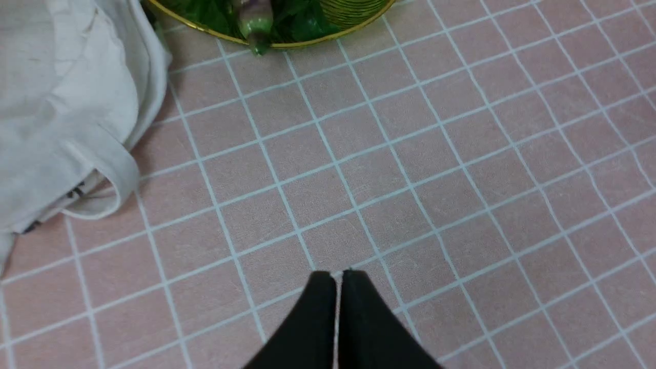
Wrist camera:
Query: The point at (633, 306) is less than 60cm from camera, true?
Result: Yes
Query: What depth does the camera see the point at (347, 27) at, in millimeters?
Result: 363
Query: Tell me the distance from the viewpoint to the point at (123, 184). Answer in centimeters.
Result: 29.3
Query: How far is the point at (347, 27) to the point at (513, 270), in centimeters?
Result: 22.2
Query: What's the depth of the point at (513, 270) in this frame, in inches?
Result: 13.1
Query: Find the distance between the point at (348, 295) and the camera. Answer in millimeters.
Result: 101
